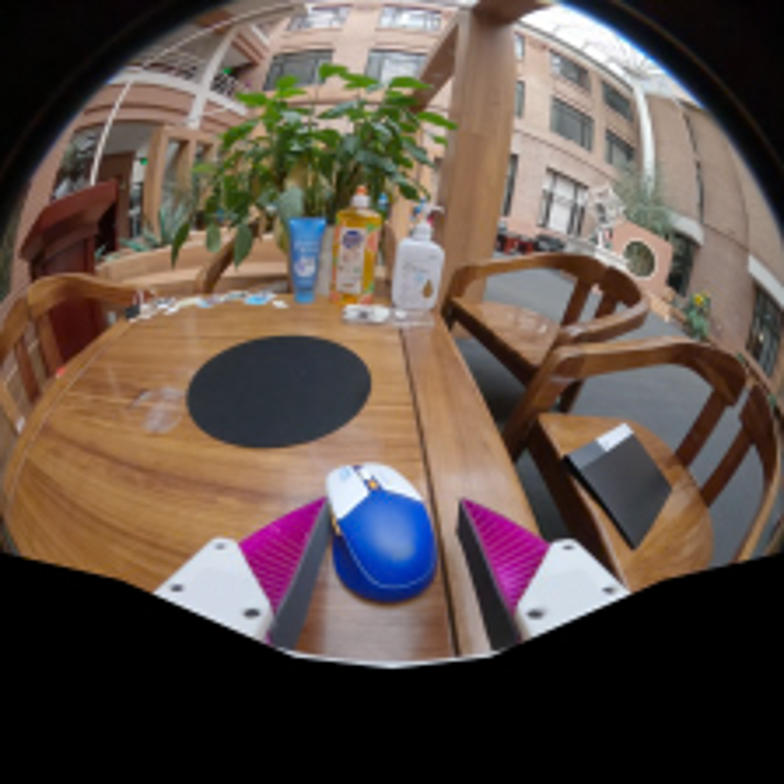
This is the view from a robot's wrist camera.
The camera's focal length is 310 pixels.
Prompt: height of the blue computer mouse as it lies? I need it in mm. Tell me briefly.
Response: Its top is 40 mm up.

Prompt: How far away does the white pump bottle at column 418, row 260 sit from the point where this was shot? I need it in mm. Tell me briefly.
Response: It's about 499 mm away.

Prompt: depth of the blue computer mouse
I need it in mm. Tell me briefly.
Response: Its depth is about 153 mm.

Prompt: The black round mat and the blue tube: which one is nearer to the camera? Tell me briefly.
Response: The black round mat is nearer the lens.

